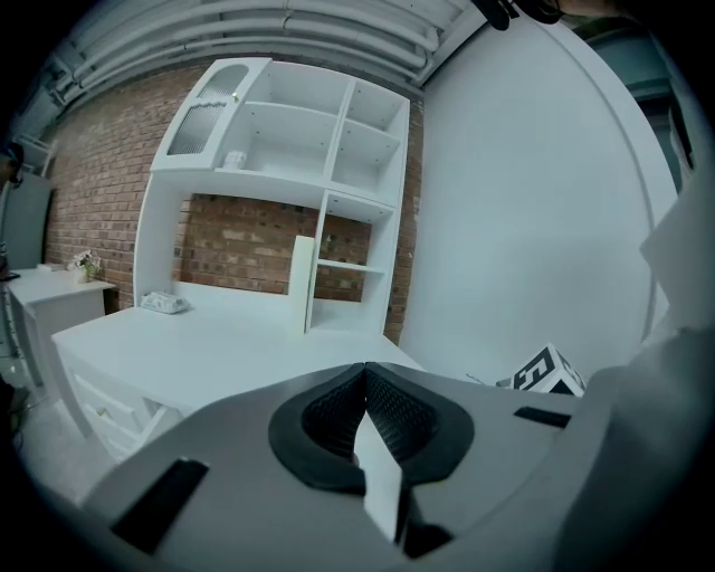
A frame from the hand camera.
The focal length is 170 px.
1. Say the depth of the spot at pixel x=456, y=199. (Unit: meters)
0.742 meters
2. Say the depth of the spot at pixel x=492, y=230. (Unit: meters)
0.573 meters
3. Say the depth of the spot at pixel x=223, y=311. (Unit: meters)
0.576 meters
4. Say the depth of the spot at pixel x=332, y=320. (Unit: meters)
0.699 meters
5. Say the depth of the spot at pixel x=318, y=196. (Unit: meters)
0.596 meters
